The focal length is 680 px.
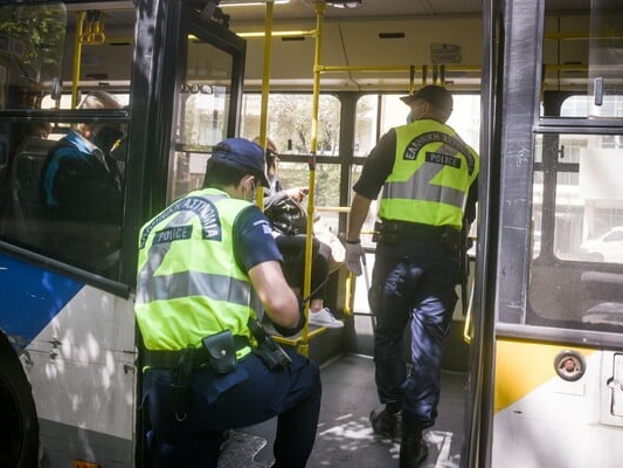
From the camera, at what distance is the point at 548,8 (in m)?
2.20

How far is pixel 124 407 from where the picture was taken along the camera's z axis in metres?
2.79

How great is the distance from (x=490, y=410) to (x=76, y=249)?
182cm

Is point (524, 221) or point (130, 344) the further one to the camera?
point (130, 344)

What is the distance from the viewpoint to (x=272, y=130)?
20.1ft

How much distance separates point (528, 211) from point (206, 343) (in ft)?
3.76

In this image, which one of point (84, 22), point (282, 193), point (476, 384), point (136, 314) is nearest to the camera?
point (476, 384)

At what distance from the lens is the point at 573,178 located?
218cm

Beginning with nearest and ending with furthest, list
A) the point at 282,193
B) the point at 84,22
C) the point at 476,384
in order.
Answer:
1. the point at 476,384
2. the point at 84,22
3. the point at 282,193

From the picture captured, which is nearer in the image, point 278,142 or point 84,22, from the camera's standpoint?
point 84,22

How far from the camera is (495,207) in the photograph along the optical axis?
7.34 feet

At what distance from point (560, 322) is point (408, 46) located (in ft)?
11.8

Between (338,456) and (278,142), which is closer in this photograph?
(338,456)

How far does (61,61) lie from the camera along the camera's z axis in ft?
10.4

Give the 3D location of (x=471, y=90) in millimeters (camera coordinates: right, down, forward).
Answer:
(1279, -1144, 5449)

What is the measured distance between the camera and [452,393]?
4.86 m

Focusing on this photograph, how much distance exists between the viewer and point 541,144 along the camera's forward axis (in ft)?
7.21

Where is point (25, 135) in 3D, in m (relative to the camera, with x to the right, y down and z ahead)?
(-1.26, -0.44, 3.02)

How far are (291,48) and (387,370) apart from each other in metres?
3.04

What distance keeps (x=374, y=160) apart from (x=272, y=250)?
1.57 metres

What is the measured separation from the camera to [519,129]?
2.20m

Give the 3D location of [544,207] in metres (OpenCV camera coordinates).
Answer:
(0.76, -0.09, 2.21)

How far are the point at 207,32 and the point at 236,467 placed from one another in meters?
2.16
